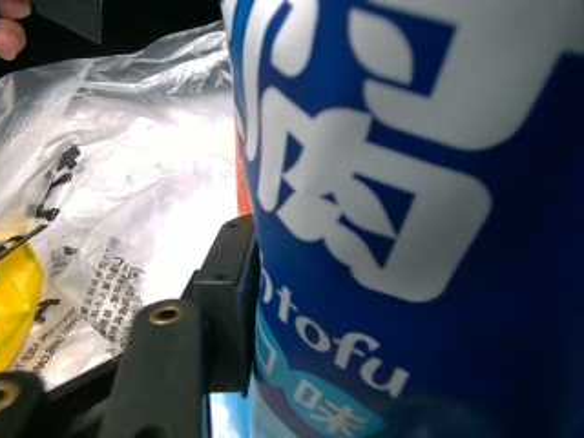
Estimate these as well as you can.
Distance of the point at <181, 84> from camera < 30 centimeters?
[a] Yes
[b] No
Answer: a
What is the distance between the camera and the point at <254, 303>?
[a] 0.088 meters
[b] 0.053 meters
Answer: a
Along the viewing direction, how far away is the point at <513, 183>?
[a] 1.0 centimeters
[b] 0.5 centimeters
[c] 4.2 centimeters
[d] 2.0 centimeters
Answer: c
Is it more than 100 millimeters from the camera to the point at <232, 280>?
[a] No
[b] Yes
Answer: a
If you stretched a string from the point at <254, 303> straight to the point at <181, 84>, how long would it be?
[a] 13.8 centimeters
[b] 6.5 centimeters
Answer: a
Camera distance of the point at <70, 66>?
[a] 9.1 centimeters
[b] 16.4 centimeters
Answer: b
